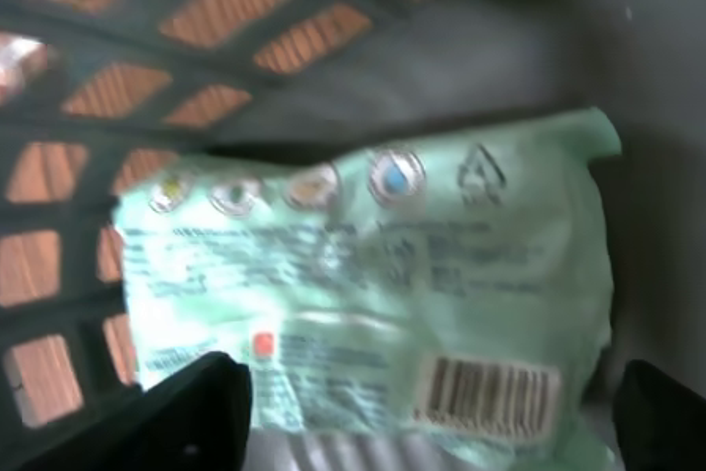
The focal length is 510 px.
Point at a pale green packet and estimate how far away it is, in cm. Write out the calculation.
Location: (388, 273)
Endpoints: (126, 282), (609, 296)
Apparent size = √((609 - 126)² + (296 - 282)²) = 483 px
Real size ≈ 10.9 cm
Depth = focal length · real size / apparent size = 510 · 10.9 / 483 = 11.5 cm
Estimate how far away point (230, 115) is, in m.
0.126
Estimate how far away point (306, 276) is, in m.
0.114
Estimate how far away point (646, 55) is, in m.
0.105
